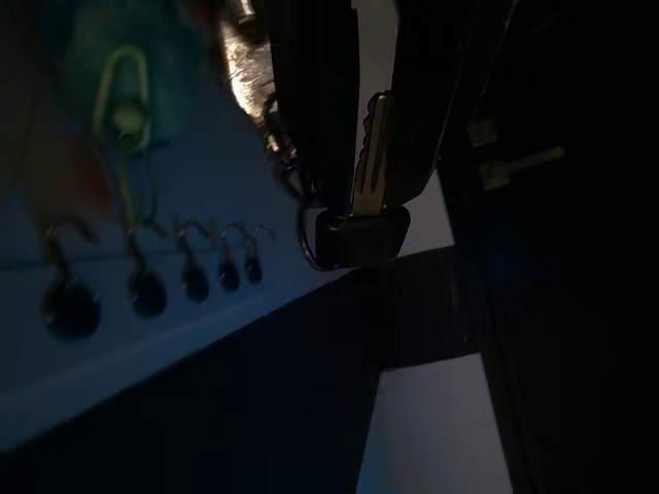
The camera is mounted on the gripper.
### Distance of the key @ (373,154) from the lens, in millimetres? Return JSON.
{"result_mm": 88}

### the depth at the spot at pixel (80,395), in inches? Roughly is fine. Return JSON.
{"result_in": 4}

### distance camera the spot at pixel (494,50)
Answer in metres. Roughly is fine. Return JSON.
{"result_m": 0.07}

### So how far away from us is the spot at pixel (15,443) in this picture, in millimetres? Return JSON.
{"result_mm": 78}

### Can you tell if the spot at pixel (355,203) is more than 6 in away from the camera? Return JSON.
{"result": false}

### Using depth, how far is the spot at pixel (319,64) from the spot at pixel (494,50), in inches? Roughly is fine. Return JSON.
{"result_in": 1}

